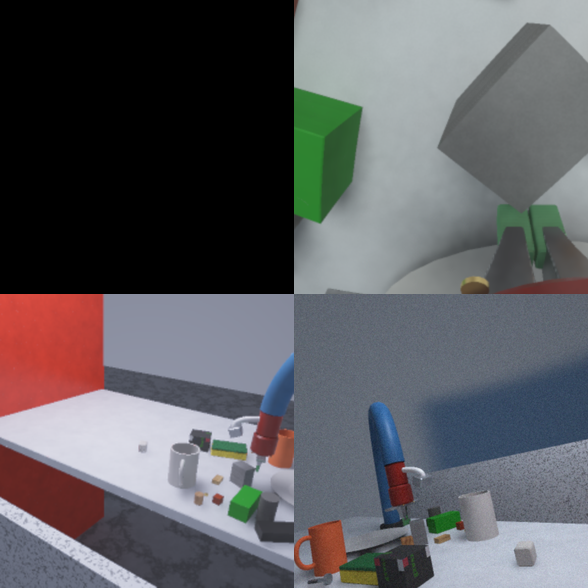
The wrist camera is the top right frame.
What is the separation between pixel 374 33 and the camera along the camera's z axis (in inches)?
5.25

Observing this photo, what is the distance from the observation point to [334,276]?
20.2cm

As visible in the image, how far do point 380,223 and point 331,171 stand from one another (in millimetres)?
58

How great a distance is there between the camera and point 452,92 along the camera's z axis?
139 millimetres

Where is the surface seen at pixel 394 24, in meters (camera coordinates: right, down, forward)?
(-0.021, -0.054, 0.131)

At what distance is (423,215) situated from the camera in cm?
16.8

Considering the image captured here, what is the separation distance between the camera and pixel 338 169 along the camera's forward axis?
0.137m

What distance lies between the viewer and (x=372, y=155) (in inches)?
6.22

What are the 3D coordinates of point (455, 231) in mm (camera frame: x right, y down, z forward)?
(8, 47, 170)

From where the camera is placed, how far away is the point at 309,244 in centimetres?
19.3

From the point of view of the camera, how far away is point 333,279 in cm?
20.4

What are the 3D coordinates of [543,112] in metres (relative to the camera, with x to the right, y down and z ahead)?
(0.028, -0.009, 0.082)

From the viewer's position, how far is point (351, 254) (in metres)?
0.190
